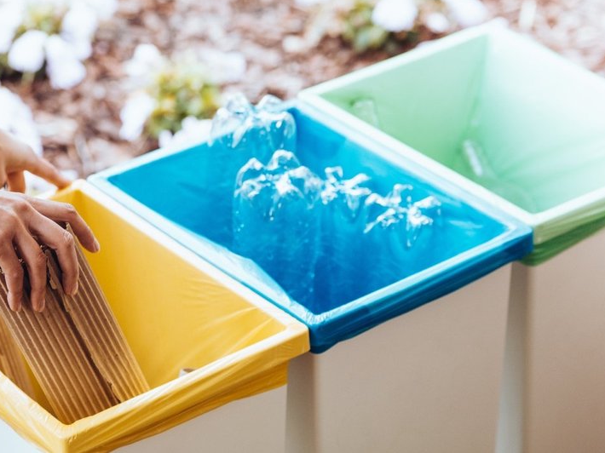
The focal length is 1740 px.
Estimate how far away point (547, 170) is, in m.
1.90
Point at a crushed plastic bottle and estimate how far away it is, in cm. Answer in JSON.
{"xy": [279, 220], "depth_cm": 168.0}
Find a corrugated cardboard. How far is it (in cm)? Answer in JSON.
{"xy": [71, 341], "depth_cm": 149.1}
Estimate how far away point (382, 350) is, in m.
1.53
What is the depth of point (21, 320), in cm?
145.9
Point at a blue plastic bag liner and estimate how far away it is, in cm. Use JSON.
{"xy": [360, 258], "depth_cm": 171.1}
